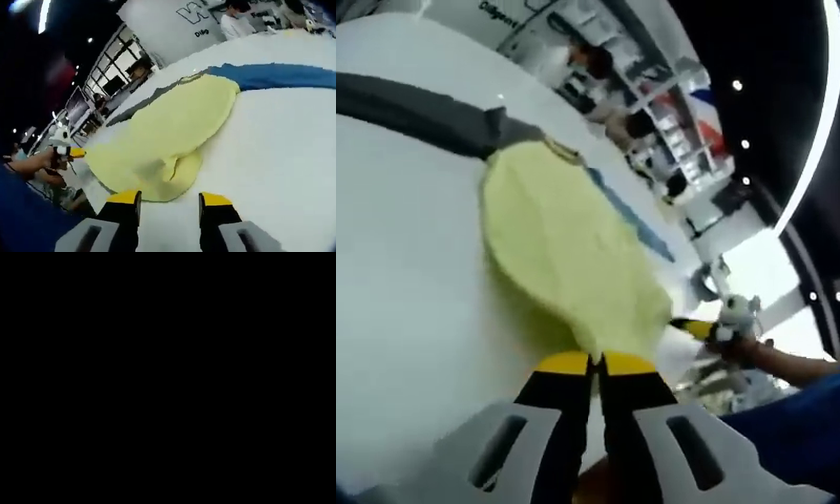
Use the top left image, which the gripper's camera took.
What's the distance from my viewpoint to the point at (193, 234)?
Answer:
I'd estimate 0.088 m.
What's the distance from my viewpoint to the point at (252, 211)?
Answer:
I'd estimate 0.076 m.
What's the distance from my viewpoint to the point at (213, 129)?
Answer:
I'd estimate 0.179 m.
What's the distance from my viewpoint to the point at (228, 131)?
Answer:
I'd estimate 0.170 m.
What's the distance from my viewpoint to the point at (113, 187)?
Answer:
I'd estimate 0.202 m.
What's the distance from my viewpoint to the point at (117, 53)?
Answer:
I'd estimate 3.703 m.
